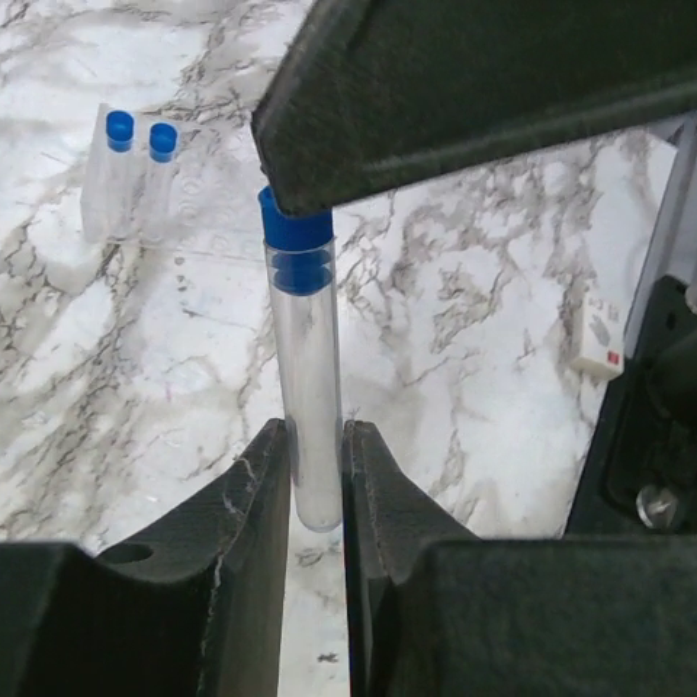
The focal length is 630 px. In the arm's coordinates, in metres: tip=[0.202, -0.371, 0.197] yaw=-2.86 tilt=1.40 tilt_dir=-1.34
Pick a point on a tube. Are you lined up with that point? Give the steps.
Tube: pixel (302, 304)
Where the gripper would land if lowered vertically: (322, 435)
Error right in the image ~ -0.012 m
Error up in the image ~ 0.009 m
Image right, in the arm's axes = (cos(yaw), sin(yaw)) = (cos(-2.86), sin(-2.86)) = (-0.961, -0.278)
Image up, in the arm's axes = (-sin(yaw), cos(yaw)) = (0.278, -0.961)
Move = error right * image right + error up * image up = -0.012 * (-0.961, -0.278) + 0.009 * (0.278, -0.961) = (0.014, -0.005) m
Goal = tip + move = (0.202, -0.371) + (0.014, -0.005) = (0.216, -0.376) m
Length of the move = sqrt(0.014**2 + (-0.005)**2) = 0.015 m
Lined up (within 0.02 m)? 0.015 < 0.02, so yes
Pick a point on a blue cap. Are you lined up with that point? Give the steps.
Blue cap: pixel (118, 124)
Where the gripper would land if lowered vertically: (322, 435)
Error right in the image ~ -0.082 m
Error up in the image ~ 0.185 m
Image right, in the arm's axes = (cos(yaw), sin(yaw)) = (cos(-2.86), sin(-2.86)) = (-0.961, -0.278)
Image up, in the arm's axes = (-sin(yaw), cos(yaw)) = (0.278, -0.961)
Move = error right * image right + error up * image up = -0.082 * (-0.961, -0.278) + 0.185 * (0.278, -0.961) = (0.130, -0.155) m
Goal = tip + move = (0.202, -0.371) + (0.130, -0.155) = (0.332, -0.526) m
Length of the move = sqrt(0.130**2 + (-0.155)**2) = 0.202 m
Lined up (within 0.02 m)? 0.202 >= 0.02, so no
